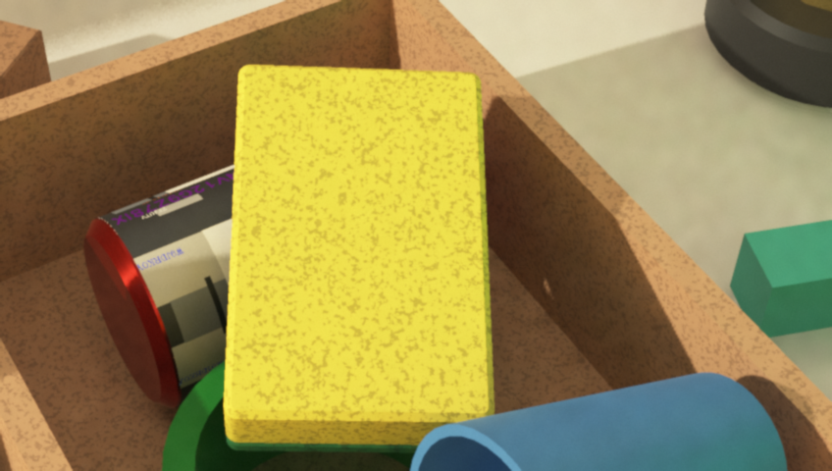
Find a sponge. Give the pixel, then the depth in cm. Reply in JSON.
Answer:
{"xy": [356, 260], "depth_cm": 42.6}

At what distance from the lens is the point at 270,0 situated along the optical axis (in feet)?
2.144

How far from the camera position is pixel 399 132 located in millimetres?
446

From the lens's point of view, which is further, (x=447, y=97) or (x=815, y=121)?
(x=815, y=121)

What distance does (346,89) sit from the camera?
45.1cm

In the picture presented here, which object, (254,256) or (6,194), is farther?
(6,194)

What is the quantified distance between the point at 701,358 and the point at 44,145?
227 mm

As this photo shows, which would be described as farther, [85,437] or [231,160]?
[231,160]

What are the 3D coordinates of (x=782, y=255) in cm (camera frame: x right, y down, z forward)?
(12.7, 0.7, 52.1)

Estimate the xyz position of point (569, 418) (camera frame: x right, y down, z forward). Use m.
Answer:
(0.039, 0.046, 0.380)

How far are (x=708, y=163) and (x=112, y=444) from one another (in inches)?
10.09

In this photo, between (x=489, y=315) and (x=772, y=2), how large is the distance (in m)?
0.250

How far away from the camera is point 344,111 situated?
0.448 meters

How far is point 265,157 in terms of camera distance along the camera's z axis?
43.8 cm

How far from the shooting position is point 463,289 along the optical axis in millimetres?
424

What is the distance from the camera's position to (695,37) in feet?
2.115

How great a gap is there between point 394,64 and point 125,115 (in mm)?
108

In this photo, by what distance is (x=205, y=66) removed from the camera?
0.520m
